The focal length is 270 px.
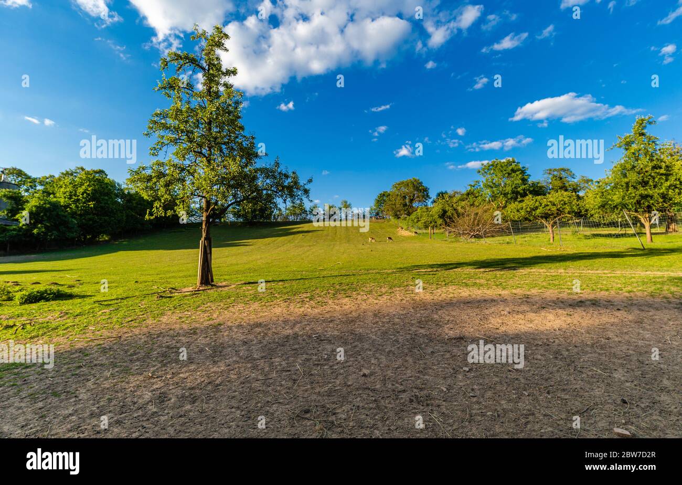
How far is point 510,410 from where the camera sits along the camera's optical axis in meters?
4.14

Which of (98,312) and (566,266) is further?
(566,266)

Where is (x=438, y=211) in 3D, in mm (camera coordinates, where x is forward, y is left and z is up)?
(60000, -21633, 6902)

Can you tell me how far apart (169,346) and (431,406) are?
6.65 m

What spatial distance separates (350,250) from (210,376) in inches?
1500

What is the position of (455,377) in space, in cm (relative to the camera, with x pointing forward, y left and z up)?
(525, -221, -260)

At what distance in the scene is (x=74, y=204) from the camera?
5909cm

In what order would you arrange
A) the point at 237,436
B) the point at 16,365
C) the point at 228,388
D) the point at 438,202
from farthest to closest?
the point at 438,202 > the point at 16,365 > the point at 228,388 > the point at 237,436

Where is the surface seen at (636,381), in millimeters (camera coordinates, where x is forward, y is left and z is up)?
(4828, -5260, -2469)

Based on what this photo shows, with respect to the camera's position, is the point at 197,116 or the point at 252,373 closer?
the point at 252,373

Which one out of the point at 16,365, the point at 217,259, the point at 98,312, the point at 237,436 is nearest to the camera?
the point at 237,436

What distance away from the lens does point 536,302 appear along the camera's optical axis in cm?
1054

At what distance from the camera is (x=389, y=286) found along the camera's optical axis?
14883 millimetres

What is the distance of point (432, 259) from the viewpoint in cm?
2805

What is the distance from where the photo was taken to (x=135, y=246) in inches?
2217

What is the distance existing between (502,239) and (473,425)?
54382 mm

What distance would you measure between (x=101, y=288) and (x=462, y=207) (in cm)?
6049

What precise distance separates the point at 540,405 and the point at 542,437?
794 mm

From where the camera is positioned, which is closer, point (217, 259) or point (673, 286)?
point (673, 286)

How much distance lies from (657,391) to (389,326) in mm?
5492

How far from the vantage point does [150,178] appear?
14922 mm

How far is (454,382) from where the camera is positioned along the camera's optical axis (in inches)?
198

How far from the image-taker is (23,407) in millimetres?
4527
